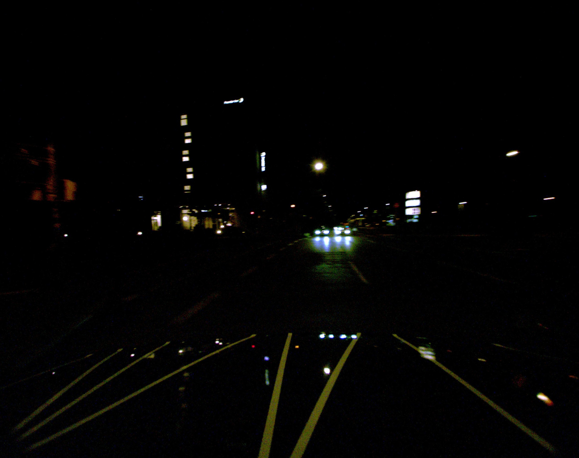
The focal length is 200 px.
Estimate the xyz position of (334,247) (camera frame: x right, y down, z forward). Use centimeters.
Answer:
(318, 113, 1457)

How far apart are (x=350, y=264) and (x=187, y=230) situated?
26.5 meters

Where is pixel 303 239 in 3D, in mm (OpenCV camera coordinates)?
(1476, 980, 23053)

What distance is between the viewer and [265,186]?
3260cm

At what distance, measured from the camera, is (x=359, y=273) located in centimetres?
684

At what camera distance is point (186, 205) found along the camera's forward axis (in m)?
30.1

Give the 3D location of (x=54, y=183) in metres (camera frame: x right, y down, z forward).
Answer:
(-6.17, -1.26, 5.32)

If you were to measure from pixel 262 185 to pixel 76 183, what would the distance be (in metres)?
23.2

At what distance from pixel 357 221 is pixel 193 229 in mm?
41738

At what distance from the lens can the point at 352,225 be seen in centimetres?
7415

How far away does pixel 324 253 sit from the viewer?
38.1ft

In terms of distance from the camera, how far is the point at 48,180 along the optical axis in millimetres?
5194

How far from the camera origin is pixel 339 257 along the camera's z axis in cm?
992

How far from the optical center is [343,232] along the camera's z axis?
31.8m

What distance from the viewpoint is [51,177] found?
5247mm
